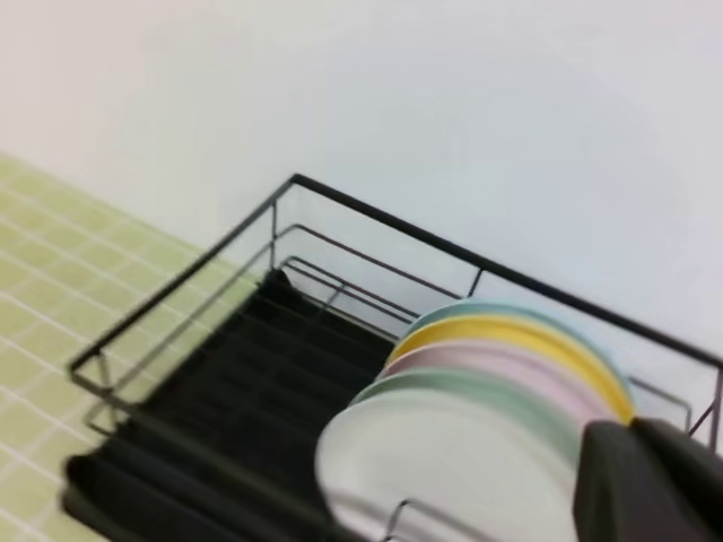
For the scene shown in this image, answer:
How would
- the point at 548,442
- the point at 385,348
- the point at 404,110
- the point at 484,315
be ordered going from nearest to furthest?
the point at 548,442, the point at 484,315, the point at 404,110, the point at 385,348

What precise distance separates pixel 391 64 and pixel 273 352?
27.0 centimetres

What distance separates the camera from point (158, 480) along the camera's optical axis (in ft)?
1.706

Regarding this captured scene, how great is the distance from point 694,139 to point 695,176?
2.8 centimetres

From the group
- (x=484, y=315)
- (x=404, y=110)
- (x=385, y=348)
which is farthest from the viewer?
(x=385, y=348)

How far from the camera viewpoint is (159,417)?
0.561 meters

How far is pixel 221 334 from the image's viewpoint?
637 mm

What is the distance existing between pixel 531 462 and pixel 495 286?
0.227 metres

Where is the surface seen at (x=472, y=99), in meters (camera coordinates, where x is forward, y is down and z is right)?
(0.524, -0.145, 0.094)

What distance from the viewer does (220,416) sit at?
1.865ft

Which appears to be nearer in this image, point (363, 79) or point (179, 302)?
point (363, 79)

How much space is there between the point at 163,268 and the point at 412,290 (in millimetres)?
267

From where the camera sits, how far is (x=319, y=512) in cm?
51.4

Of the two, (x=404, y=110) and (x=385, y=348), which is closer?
(x=404, y=110)

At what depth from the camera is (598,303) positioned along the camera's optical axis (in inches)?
23.00

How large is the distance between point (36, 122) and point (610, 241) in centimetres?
59.7

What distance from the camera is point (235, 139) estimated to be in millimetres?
651

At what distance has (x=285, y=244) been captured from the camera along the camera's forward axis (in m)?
0.707

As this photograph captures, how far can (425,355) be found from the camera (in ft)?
1.476

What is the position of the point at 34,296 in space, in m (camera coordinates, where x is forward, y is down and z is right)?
(0.659, 0.005, -0.300)

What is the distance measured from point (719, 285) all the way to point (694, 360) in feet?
0.251

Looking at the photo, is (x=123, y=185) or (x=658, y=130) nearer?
(x=658, y=130)

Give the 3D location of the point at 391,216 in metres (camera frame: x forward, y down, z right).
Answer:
(0.629, -0.069, 0.038)
